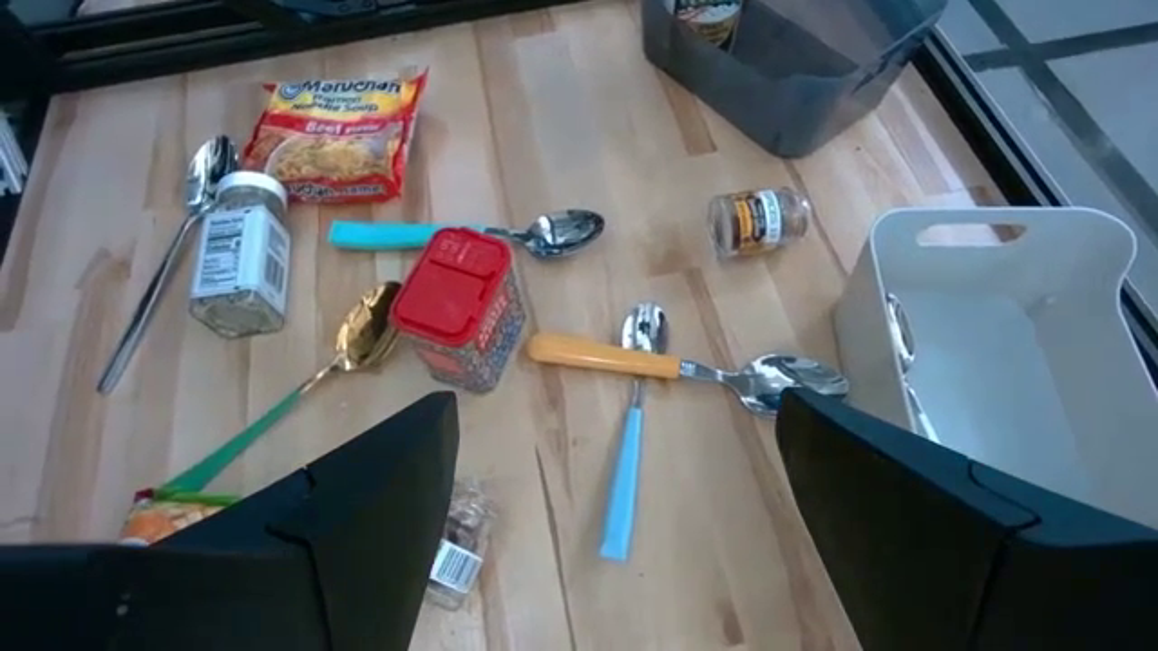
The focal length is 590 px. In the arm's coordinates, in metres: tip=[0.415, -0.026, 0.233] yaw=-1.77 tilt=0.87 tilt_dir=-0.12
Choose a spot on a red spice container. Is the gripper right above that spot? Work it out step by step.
Red spice container: pixel (460, 310)
Where the gripper would land: (639, 574)
Error right in the picture ~ -0.085 m
Error up in the picture ~ 0.118 m
Picture right, in the arm's axes = (cos(yaw), sin(yaw)) = (cos(-1.77), sin(-1.77)) = (-0.198, -0.980)
Picture up, in the arm's axes = (-sin(yaw), cos(yaw)) = (0.980, -0.198)
Move = error right * picture right + error up * picture up = -0.085 * (-0.198, -0.980) + 0.118 * (0.980, -0.198) = (0.132, 0.060) m
Goal = tip + move = (0.415, -0.026) + (0.132, 0.060) = (0.547, 0.034) m
Length of the move = sqrt(0.132**2 + 0.060**2) = 0.145 m
Lined up (within 0.02 m)? 0.145 >= 0.02, so no
